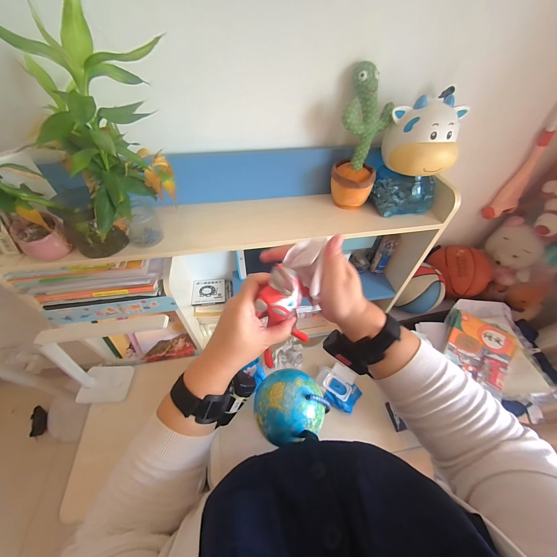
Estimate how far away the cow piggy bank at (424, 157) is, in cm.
59.8
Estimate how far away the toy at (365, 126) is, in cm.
59.0
